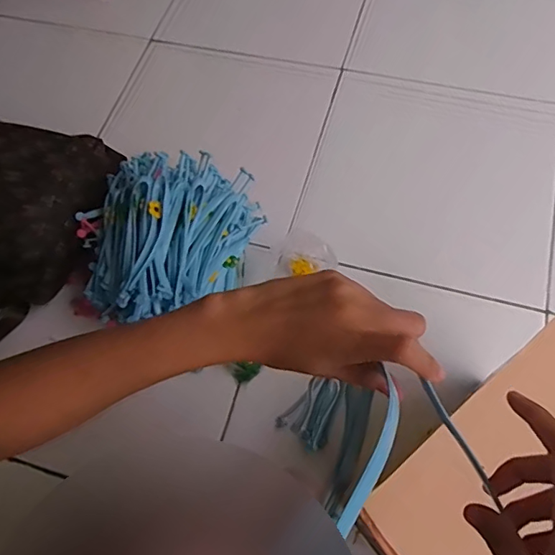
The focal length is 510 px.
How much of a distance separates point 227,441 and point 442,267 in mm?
647

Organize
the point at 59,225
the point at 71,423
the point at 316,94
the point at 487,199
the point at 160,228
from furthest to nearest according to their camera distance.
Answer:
1. the point at 487,199
2. the point at 316,94
3. the point at 59,225
4. the point at 160,228
5. the point at 71,423

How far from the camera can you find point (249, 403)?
2.298ft

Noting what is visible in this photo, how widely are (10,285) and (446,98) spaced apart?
81.5 cm

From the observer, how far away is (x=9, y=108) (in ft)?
3.43

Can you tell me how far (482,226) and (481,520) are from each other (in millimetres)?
914

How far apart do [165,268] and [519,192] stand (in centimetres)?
77.2

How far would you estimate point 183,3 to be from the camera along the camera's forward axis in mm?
1036

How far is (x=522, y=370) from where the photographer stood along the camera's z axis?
0.46 m

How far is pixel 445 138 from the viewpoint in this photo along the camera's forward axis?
99.4cm

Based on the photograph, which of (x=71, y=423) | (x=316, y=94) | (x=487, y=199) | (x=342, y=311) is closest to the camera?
(x=342, y=311)

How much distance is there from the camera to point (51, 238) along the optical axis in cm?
70.1

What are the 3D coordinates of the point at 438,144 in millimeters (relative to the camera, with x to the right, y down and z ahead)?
(320, -264, 1001)

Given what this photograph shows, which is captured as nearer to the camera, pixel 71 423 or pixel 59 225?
pixel 71 423

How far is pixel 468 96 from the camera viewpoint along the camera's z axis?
0.95 metres

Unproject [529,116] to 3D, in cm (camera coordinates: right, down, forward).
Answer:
(48.1, -30.7, 95.7)

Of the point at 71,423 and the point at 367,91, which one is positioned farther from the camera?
the point at 367,91

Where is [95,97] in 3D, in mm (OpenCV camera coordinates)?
(-399, -397, 1117)

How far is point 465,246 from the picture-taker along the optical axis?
1.10 metres

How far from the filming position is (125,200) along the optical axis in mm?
684

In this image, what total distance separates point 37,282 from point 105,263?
0.382 feet

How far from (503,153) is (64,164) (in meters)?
0.81

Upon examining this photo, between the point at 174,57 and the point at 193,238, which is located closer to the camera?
the point at 193,238
